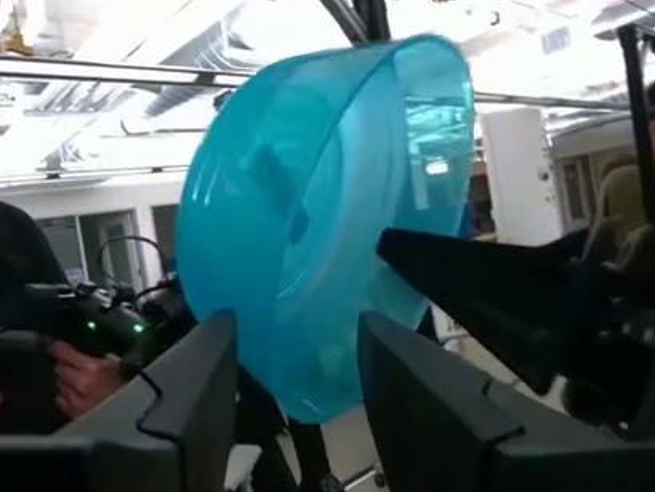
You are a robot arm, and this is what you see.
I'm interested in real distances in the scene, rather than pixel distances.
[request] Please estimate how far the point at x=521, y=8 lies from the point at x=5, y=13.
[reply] Measured point to point, the point at x=521, y=8 and the point at x=5, y=13 are 377.8 cm apart.
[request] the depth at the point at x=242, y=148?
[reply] Looking through the camera, the point at x=242, y=148 is about 14.7 cm away.
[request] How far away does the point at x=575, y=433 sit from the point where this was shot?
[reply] The point at x=575, y=433 appears at a camera distance of 6.5 cm.
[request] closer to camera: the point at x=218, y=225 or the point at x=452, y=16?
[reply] Of the two, the point at x=218, y=225 and the point at x=452, y=16, the one nearest the camera is the point at x=218, y=225.
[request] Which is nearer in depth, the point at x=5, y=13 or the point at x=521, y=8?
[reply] Between the point at x=5, y=13 and the point at x=521, y=8, the one closer to the camera is the point at x=5, y=13.
